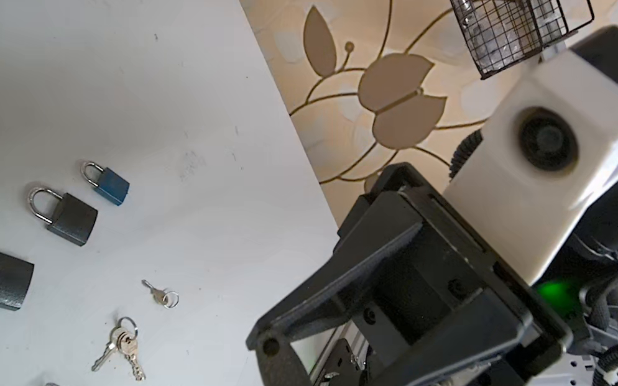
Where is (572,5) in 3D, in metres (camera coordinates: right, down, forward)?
(0.369, -0.243, 0.584)

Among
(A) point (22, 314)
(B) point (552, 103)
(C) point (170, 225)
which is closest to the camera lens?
(B) point (552, 103)

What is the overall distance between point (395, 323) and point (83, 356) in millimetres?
256

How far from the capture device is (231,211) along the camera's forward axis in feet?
1.705

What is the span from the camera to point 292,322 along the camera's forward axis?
0.143 meters

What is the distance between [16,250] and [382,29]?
60.4cm

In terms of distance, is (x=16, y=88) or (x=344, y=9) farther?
(x=344, y=9)

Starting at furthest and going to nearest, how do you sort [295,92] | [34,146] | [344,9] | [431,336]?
[295,92] → [344,9] → [34,146] → [431,336]

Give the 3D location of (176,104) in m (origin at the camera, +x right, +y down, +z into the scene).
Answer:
(-0.155, -0.096, 0.504)

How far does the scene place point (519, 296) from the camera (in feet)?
0.529

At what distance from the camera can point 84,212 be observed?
13.74 inches

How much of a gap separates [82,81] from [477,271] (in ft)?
1.285

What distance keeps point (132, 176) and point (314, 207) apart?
13.48 inches

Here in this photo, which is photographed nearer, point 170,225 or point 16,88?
point 16,88

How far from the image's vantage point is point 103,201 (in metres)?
0.378

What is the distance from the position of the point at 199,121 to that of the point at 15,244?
10.29 inches

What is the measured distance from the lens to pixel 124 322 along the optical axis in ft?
1.161

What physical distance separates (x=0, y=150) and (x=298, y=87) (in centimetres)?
53.9

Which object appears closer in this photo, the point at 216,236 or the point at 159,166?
the point at 159,166

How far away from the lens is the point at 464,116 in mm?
692

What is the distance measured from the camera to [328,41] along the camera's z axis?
2.467 ft

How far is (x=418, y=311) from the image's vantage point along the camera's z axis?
0.183m

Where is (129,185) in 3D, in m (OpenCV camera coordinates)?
(-0.167, -0.005, 0.396)
